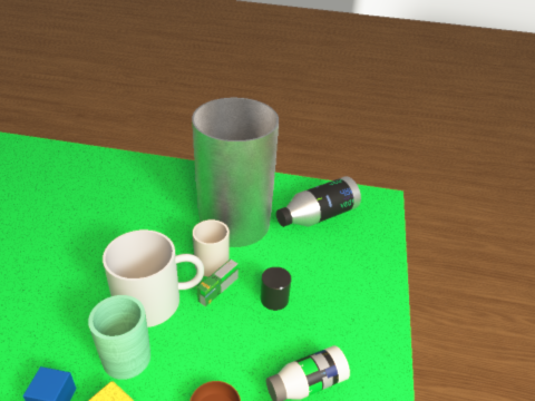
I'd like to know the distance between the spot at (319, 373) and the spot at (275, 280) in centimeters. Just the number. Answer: 14
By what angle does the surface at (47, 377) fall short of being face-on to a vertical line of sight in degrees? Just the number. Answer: 0
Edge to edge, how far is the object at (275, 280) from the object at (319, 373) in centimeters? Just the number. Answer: 9
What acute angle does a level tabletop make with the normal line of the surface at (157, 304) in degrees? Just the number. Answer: 0
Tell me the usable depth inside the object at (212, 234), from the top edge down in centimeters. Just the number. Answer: 6
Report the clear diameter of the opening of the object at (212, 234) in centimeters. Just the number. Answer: 5
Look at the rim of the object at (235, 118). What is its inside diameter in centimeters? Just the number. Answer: 12
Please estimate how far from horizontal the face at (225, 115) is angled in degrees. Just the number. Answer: 90
